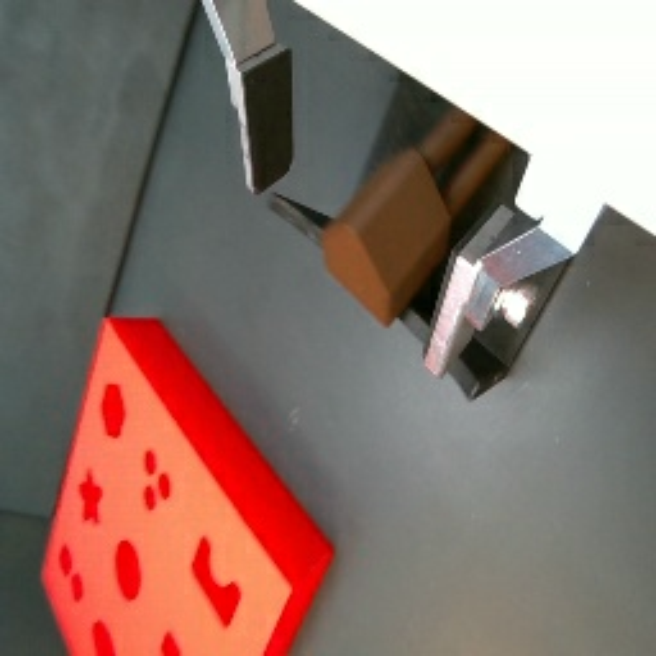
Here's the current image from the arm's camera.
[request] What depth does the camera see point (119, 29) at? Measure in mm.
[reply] Roughly 333 mm from the viewpoint.
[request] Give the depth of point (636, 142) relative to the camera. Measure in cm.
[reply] I'd estimate 6.0 cm.
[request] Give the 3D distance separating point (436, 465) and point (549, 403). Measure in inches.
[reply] It's about 2.6 in.
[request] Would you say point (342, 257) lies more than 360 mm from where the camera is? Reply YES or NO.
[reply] NO
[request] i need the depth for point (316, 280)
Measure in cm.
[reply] Point (316, 280) sits about 27.8 cm away.
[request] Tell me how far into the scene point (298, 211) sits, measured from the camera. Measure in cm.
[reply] About 20.5 cm.
